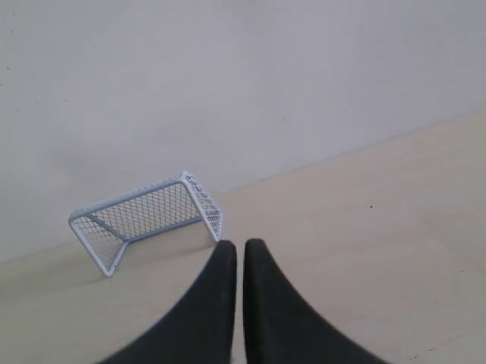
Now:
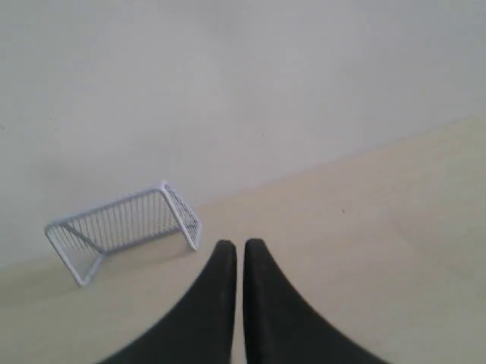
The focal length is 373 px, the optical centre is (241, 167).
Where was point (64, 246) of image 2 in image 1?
[87, 236]
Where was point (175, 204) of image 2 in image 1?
[196, 195]
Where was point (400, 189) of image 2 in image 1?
[430, 181]
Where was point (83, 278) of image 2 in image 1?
[109, 269]
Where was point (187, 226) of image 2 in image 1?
[209, 216]
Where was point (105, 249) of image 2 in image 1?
[129, 237]
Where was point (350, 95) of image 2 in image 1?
[377, 79]
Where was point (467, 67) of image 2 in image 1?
out of view
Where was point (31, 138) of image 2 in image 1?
[51, 128]
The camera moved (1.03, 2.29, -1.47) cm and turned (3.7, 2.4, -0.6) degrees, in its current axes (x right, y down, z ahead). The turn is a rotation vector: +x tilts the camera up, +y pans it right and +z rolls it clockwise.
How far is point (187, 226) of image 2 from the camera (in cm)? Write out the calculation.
Match in image 1: (209, 216)
Lens distortion: small
Without the rotation = (209, 216) rotated by (-3.7, -2.4, 0.6) degrees = (192, 241)
Disparity in y = 241 - 226 = 15 px
Pixels from centre = 241 - 167 = 74 px
Depth = (focal length × move down - pixels from centre × move ahead) / disparity = (373 × 2.29 - 74 × (-1.47)) / 15 = (854.17 - (-108.78)) / 15 = 962.95 / 15 = 64.2 cm
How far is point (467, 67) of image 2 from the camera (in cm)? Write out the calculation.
Match in image 1: out of view, so can't triangulate
Estimated depth ≈ 64.1 cm
